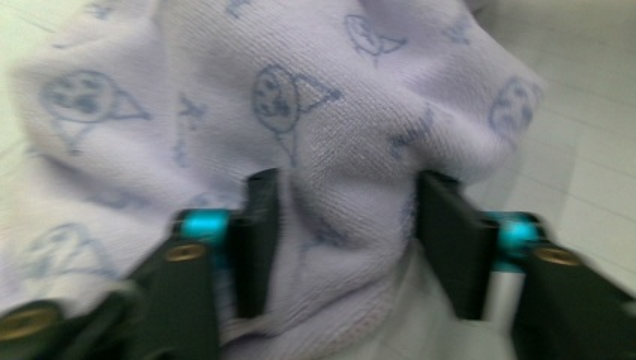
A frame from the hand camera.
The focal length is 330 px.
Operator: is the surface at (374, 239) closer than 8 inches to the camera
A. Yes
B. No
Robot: A. Yes
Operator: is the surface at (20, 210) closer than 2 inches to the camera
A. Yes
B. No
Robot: B. No
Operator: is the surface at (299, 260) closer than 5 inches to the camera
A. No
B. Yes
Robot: B. Yes
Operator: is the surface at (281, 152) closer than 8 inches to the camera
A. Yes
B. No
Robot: A. Yes
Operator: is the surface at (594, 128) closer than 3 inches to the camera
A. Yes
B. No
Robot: B. No
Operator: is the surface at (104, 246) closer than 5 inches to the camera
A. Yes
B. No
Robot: A. Yes
